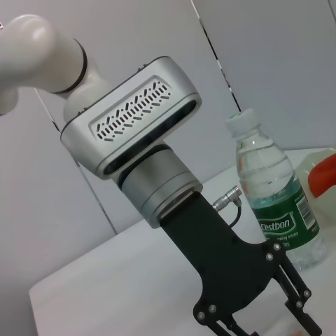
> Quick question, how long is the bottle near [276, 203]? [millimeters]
180 millimeters.
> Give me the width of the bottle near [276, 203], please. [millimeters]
60 millimeters.
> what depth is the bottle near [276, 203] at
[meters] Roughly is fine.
0.44 meters.
